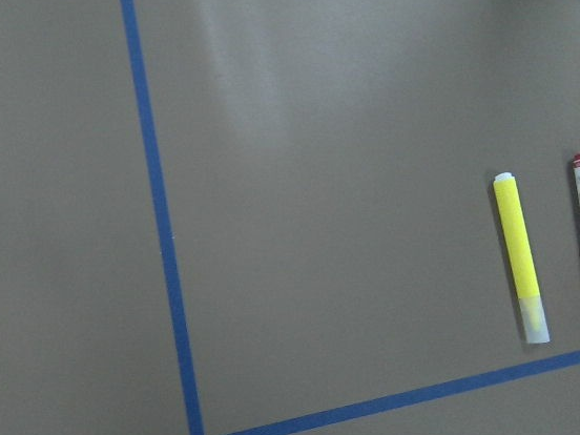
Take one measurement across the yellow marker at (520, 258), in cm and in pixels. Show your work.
Physical size ~ 13.4 cm
Edges: (502, 174), (539, 342)
Size in the image = sqrt((539 - 502)**2 + (342 - 174)**2) = 172 px
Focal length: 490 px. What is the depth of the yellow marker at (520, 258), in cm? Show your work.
Distance from the camera = focal length * physical size / size in the image = 490 * 13.4 / 172 = 38.2 cm
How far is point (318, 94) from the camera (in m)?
0.39
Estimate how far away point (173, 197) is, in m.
0.36
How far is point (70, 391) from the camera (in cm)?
33.7
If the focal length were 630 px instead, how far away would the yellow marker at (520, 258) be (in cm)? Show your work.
Distance from the camera = focal length * physical size / size in the image = 630 * 13.4 / 172 = 49.1 cm
